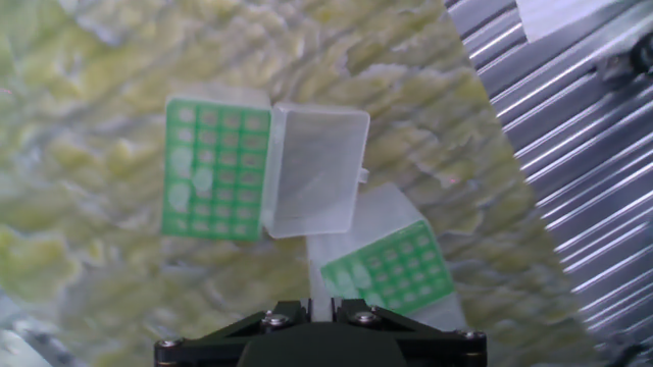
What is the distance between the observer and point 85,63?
18.51 inches

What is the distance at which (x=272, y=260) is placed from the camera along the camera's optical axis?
0.57 m

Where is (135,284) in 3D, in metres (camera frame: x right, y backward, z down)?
(-0.235, -0.560, 0.128)

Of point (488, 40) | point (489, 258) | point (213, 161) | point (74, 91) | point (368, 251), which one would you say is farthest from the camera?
point (489, 258)

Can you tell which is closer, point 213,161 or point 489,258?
point 213,161

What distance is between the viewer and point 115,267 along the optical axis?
54.9 cm

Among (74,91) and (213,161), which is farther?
(74,91)

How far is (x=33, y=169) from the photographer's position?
0.50m

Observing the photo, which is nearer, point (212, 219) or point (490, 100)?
point (212, 219)

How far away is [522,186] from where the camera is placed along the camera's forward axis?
58.3 cm

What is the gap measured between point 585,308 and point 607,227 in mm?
127

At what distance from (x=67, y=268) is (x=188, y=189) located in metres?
0.26

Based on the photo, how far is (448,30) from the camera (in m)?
0.51

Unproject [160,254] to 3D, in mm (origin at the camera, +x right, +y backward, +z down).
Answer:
(-201, -550, 89)

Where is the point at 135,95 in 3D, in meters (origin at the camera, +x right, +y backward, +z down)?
(-0.204, -0.486, -0.088)

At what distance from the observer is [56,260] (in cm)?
53.6

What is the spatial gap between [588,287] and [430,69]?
39.9 cm

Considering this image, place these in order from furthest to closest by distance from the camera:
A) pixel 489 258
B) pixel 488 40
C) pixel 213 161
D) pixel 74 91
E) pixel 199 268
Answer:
pixel 489 258, pixel 199 268, pixel 488 40, pixel 74 91, pixel 213 161

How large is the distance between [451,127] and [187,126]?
31.1 centimetres

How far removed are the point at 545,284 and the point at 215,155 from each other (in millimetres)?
497

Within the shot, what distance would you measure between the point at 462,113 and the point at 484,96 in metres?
0.03

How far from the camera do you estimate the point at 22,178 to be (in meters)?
0.50

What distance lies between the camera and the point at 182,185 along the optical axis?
38.6cm
